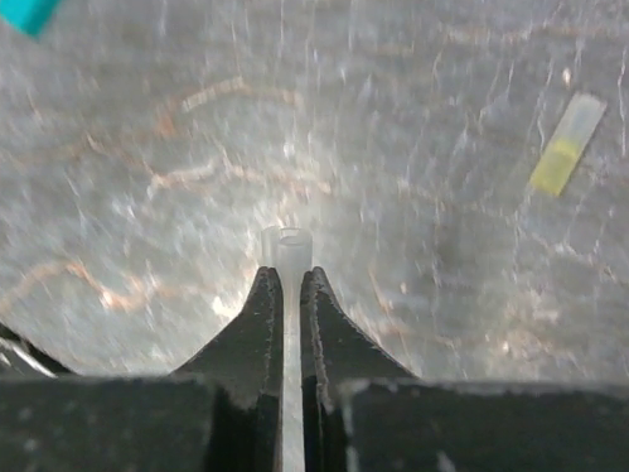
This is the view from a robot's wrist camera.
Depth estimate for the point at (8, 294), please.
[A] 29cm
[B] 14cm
[A] 29cm
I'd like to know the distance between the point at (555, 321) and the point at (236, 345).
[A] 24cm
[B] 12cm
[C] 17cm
[C] 17cm
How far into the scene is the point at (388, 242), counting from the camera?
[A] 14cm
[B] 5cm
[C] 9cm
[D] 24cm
[D] 24cm
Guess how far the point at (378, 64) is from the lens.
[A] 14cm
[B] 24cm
[B] 24cm
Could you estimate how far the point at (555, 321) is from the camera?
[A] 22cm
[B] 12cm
[A] 22cm
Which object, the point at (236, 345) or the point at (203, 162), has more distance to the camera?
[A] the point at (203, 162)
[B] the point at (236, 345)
[A] the point at (203, 162)
